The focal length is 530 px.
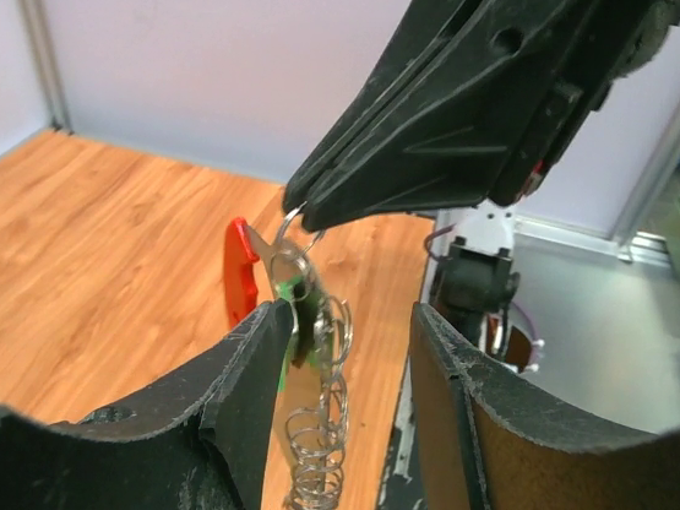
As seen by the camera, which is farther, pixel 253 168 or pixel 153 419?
pixel 253 168

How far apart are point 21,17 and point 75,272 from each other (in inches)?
18.90

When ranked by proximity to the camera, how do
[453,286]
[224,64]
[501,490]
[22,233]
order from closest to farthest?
1. [501,490]
2. [453,286]
3. [22,233]
4. [224,64]

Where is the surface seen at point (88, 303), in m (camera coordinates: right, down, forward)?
(-0.305, 0.059, 0.647)

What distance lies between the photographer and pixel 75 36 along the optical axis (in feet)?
2.908

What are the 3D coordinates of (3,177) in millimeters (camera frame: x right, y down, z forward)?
(-521, -121, 822)

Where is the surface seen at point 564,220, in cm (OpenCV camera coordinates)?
(36.9, -5.7, 86.3)

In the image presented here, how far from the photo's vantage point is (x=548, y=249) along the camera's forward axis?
822mm

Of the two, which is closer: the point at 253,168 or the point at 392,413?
the point at 392,413

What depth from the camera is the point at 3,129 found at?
0.880 meters

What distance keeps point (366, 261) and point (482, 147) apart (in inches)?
22.78

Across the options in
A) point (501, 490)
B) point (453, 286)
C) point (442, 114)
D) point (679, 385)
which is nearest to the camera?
point (501, 490)

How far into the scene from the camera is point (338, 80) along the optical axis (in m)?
0.819

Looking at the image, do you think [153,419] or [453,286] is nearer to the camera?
[153,419]

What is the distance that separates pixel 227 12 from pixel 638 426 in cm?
78.4

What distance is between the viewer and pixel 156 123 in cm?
95.5

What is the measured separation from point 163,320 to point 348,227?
0.309m

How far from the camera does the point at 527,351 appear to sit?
2.134 ft

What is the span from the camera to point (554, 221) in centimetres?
86.3

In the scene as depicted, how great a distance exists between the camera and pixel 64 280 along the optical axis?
672 mm

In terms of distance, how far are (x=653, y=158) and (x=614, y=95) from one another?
117 millimetres

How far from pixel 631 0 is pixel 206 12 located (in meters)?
0.773

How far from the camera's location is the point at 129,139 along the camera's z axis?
3.250 ft
